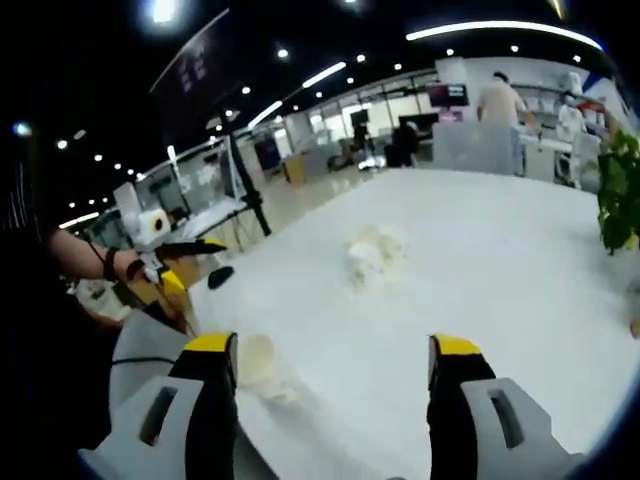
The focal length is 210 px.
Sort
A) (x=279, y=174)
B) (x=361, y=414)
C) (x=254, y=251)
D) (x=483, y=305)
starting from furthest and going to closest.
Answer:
(x=279, y=174)
(x=254, y=251)
(x=483, y=305)
(x=361, y=414)

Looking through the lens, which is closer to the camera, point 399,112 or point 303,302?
point 303,302

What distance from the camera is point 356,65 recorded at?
387.4cm

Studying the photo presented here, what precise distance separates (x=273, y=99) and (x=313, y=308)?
613.8cm

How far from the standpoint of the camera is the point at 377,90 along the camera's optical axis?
15.648 feet

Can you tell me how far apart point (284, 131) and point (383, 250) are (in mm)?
6340

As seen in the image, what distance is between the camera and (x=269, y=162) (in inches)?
232.97

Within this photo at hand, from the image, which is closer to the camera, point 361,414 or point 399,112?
point 361,414

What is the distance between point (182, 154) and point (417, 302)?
6.910 m

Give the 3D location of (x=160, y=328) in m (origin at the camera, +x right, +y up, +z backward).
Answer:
(-0.342, -0.171, -0.298)

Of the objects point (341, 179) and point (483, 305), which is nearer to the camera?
point (483, 305)

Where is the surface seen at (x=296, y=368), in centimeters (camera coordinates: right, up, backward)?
(-5.2, -18.9, -27.8)

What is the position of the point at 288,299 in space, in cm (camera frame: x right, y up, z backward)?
(-8.9, -11.8, -42.9)

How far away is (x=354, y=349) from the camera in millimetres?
286

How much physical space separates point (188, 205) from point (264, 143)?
2.963 meters

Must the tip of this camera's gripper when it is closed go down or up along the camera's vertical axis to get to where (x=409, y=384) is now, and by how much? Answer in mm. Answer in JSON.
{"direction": "down", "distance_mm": 123}

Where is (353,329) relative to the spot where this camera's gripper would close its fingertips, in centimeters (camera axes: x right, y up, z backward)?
(2.5, -8.3, -19.2)

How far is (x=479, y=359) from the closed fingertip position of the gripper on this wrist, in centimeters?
8.2

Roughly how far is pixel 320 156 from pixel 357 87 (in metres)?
2.431

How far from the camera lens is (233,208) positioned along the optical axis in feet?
2.243

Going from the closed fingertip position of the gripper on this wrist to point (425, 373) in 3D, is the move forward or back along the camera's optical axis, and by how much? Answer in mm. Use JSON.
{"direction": "forward", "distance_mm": 89}

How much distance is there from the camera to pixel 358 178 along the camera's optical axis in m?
4.570

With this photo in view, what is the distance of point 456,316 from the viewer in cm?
27.4

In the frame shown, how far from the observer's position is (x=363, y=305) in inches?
14.18

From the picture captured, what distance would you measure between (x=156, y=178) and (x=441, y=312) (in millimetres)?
6967

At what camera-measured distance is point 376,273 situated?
0.362m

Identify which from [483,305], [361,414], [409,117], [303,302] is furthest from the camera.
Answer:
[409,117]
